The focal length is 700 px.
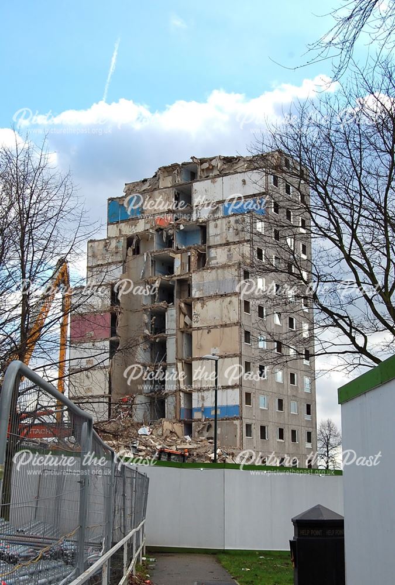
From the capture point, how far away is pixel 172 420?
59938 mm

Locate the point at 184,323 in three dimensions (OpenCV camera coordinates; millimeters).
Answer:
(-1239, 2882, 64500)

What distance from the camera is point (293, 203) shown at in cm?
1814

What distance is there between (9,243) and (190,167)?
190 feet

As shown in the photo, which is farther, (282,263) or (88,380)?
(88,380)

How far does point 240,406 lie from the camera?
58.1 meters

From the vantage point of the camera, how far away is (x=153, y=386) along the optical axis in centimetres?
6681

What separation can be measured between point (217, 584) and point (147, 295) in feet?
181

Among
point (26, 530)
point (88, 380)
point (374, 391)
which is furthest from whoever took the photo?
point (88, 380)

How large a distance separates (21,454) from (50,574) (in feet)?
4.78

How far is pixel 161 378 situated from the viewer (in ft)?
209

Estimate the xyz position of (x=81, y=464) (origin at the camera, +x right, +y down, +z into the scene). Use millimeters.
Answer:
(-968, 1440, 5855)

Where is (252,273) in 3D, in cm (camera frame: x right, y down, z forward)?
(151, -52, 1919)

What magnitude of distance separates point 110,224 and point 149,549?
5554 cm

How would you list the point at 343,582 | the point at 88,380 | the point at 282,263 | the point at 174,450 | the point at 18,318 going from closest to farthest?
the point at 343,582 → the point at 18,318 → the point at 282,263 → the point at 174,450 → the point at 88,380

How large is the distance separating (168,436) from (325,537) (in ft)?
159

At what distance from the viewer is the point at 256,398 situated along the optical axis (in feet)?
198

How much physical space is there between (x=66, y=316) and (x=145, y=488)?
15.3 feet

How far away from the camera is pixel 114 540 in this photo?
9328 millimetres

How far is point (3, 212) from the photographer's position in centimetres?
1530

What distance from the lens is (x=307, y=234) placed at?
16.5 m

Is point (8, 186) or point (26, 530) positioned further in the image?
point (8, 186)
